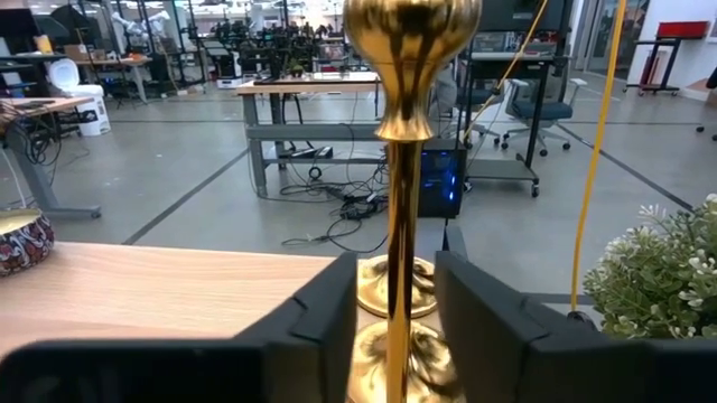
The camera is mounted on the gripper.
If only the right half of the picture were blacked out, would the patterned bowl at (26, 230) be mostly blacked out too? no
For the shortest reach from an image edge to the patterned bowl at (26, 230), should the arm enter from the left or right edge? left
